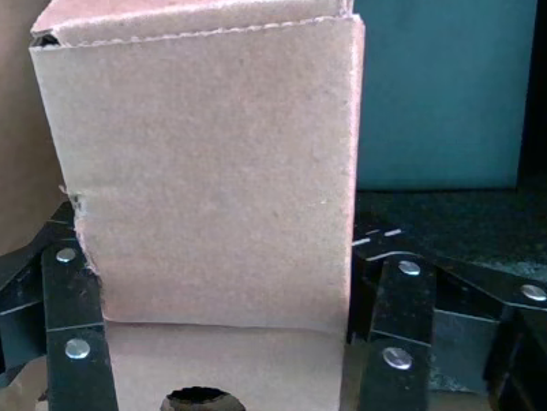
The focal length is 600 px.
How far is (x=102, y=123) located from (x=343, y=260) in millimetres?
57

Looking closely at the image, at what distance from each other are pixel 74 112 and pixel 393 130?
1.013ft

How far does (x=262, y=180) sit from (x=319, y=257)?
0.02 meters

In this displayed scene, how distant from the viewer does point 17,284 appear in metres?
0.12

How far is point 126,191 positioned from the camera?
11.7 centimetres

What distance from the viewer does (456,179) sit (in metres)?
0.41

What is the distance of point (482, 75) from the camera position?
14.91 inches

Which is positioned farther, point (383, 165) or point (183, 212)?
point (383, 165)

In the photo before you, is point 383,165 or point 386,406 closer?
point 386,406

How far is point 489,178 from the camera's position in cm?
40.4

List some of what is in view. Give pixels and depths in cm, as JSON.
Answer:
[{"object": "dark block", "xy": [431, 32], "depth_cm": 36.8}, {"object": "small box", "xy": [212, 182], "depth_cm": 11.7}]

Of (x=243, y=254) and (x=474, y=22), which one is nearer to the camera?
(x=243, y=254)

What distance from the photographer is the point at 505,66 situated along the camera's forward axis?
37.6 cm

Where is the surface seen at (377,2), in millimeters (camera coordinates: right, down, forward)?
(60, -121, 361)

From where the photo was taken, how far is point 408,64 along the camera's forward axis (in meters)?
0.38

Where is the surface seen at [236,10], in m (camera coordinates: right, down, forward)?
(-0.006, -0.034, 0.101)

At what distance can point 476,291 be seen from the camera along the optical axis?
0.13 meters
